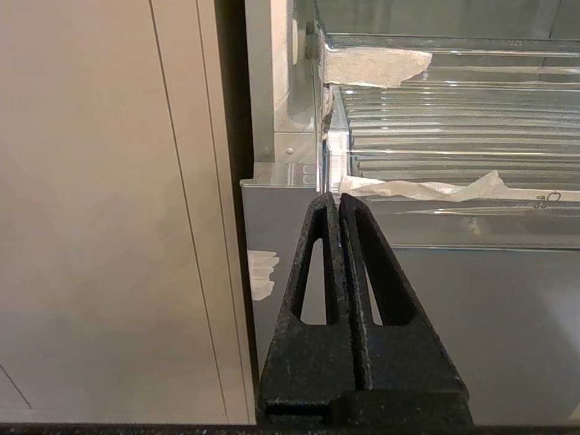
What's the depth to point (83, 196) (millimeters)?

591 millimeters.

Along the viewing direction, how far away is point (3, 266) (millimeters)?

682 millimeters.

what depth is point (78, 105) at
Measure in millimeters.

512 millimeters.

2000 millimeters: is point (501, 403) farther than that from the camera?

No.

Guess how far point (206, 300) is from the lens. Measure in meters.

0.708 meters.

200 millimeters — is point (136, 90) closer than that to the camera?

No.

